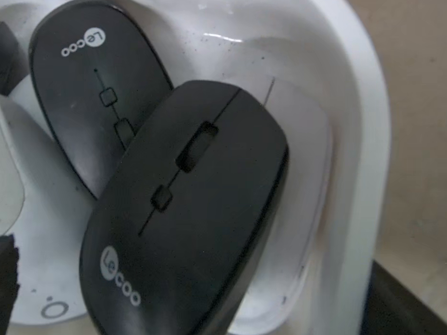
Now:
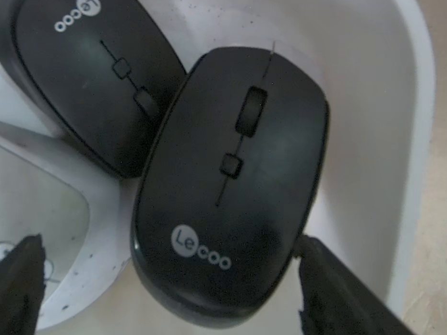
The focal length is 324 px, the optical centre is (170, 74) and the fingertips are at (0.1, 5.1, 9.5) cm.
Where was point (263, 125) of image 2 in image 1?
[204, 162]
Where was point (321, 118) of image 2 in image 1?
[276, 162]
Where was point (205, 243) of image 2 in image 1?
[122, 271]
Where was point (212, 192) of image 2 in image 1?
[138, 221]
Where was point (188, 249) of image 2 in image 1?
[110, 272]
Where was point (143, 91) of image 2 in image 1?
[125, 122]
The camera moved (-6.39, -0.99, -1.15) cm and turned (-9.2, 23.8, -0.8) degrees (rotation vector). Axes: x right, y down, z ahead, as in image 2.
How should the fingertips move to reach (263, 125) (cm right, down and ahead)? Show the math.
In image 1: (204, 162)
Lens distortion: small
With the camera's turn undone = (204, 162) rotated by (9.2, -23.8, 0.8) degrees = (66, 109)
Parallax in x = 66 - 263 = -197 px
Pixels from centre = 66 - 170 = -104 px
Depth = (focal length * move right - pixels from centre * move ahead) / parallax = (324 * (-6.39) - (-104) * (-1.15)) / (-197) = (-2070.36 - 119.6) / (-197) = -2189.96 / (-197) = 11.1 cm
Right of the camera = (x - centre x) * depth / focal length = (263 - 170) * 11.1 / 324 = 3.2 cm
Down from the camera = (y - centre y) * depth / focal length = (125 - 74) * 11.1 / 324 = 1.7 cm
From the fingertips = (right, down, depth) - fingertips = (3.2, 1.7, 11.1) - (0.1, 5.1, 9.5) = (3.1, -3.4, 1.6) cm
Would the fingertips close on that exact spot? no
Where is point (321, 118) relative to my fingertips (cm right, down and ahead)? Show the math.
In image 1: (276, 162)
Lens distortion: small
With the camera's turn undone = (276, 162) rotated by (9.2, -23.8, 0.8) degrees = (136, 105)
Parallax in x = 136 - 321 = -185 px
Pixels from centre = 136 - 170 = -34 px
Depth = (focal length * move right - pixels from centre * move ahead) / parallax = (324 * (-6.39) - (-34) * (-1.15)) / (-185) = (-2070.36 - 39.1) / (-185) = -2109.46 / (-185) = 11.4 cm
Right of the camera = (x - centre x) * depth / focal length = (321 - 170) * 11.4 / 324 = 5.3 cm
Down from the camera = (y - centre y) * depth / focal length = (118 - 74) * 11.4 / 324 = 1.5 cm
From the fingertips = (right, down, depth) - fingertips = (5.3, 1.5, 11.4) - (0.1, 5.1, 9.5) = (5.2, -3.6, 1.9) cm
Would the fingertips close on that exact spot? no
